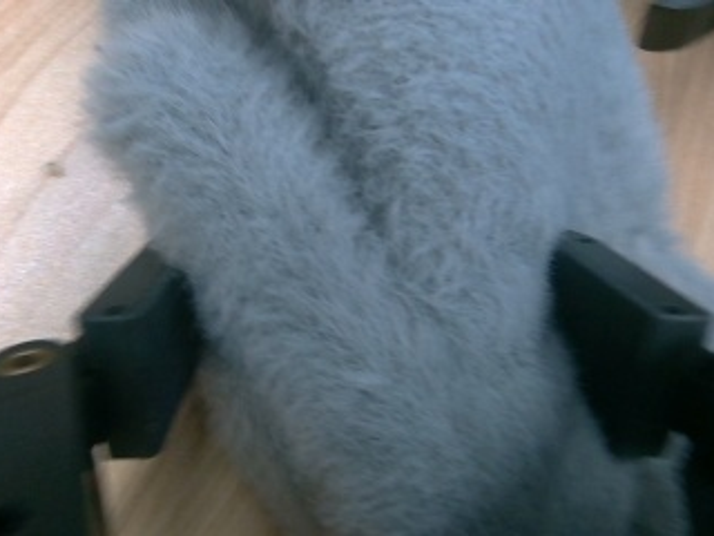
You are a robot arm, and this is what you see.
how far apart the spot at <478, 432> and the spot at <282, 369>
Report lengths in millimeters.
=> 35 millimeters
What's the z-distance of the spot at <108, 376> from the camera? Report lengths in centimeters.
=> 6.7 centimeters
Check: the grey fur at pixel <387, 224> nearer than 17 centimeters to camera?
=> Yes
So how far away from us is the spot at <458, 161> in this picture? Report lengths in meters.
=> 0.085 meters
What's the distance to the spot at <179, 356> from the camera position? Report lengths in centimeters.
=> 7.8 centimeters
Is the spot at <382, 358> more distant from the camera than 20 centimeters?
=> No
